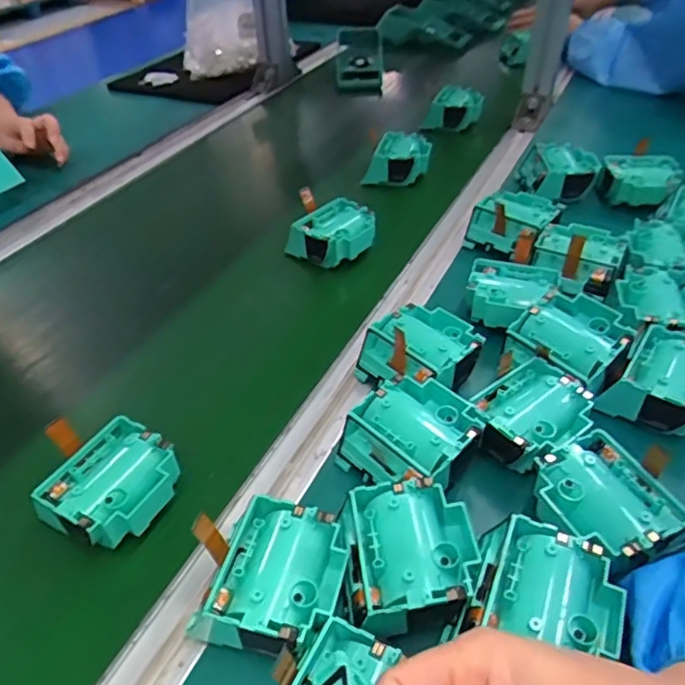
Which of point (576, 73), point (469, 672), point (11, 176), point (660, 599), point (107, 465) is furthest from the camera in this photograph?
point (576, 73)

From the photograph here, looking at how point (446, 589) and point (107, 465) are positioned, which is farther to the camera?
point (107, 465)

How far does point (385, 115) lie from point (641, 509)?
88.0cm

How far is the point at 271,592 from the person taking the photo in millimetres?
301

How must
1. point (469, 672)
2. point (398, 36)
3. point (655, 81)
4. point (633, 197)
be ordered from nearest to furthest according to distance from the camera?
point (469, 672) < point (633, 197) < point (655, 81) < point (398, 36)

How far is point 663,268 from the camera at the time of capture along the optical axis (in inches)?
19.61

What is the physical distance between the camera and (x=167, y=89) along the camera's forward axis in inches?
40.47

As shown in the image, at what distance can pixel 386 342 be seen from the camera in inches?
17.83

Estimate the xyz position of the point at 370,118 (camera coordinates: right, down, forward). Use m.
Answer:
(0.051, -0.411, 1.070)

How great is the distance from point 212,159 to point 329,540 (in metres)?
0.70

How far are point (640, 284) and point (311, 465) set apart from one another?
0.31 m

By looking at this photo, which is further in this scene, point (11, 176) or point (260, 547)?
point (11, 176)

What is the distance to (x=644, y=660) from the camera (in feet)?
0.91

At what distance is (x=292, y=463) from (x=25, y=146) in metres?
0.60

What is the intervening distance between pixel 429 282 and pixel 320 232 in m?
0.12

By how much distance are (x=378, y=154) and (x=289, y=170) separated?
29.4cm

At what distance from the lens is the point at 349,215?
59.6 centimetres

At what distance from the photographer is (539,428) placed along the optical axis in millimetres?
380

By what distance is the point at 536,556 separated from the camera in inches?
12.31

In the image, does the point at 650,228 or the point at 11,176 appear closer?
the point at 650,228

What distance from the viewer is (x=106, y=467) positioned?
369 millimetres

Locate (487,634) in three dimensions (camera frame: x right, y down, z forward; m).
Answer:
(0.052, 0.105, 0.209)

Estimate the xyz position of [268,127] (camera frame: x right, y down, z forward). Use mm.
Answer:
(-129, -377, 1019)
